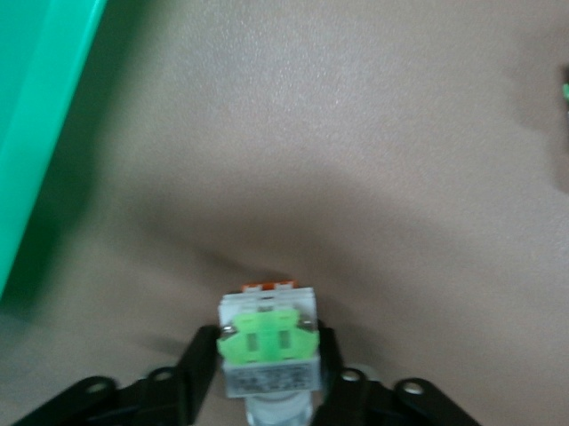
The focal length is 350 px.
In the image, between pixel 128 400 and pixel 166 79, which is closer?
pixel 128 400

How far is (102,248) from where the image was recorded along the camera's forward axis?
146 mm

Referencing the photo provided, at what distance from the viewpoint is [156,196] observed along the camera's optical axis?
14.1cm

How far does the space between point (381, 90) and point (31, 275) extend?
16.6 centimetres

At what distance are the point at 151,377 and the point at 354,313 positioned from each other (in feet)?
0.28

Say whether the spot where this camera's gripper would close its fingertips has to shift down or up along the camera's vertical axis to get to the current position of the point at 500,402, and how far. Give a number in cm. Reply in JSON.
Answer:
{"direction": "down", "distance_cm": 2.8}

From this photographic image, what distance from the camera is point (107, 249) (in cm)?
14.6

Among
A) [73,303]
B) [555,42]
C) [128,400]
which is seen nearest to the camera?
[128,400]

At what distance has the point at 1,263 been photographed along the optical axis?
0.12 m

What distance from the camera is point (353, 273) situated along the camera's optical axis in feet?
0.49

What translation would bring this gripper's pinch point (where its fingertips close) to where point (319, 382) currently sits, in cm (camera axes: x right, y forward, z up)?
(2.3, -2.9, -0.3)

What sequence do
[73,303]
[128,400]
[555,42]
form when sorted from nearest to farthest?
[128,400] < [555,42] < [73,303]

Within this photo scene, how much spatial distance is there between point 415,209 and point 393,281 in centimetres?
3.3

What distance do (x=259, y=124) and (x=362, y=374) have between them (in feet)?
0.32

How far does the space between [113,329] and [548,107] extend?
0.675 ft

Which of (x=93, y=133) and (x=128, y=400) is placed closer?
(x=128, y=400)

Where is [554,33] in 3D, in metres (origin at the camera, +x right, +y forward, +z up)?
(0.100, 0.129, 0.069)

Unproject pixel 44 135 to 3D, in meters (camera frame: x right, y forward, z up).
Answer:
(-0.080, 0.112, 0.027)

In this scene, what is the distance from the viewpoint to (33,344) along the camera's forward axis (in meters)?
0.16

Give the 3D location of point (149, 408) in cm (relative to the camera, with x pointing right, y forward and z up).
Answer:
(-3.7, 9.1, -5.1)

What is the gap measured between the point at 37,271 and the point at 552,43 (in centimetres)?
22.7

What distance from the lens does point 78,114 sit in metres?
0.13

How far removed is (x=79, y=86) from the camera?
131 millimetres

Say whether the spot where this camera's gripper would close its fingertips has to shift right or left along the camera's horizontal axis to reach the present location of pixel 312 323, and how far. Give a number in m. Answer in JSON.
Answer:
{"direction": "right", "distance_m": 0.020}

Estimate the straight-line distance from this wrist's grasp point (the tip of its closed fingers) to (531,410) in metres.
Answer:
0.13

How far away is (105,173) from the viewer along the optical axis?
139 millimetres
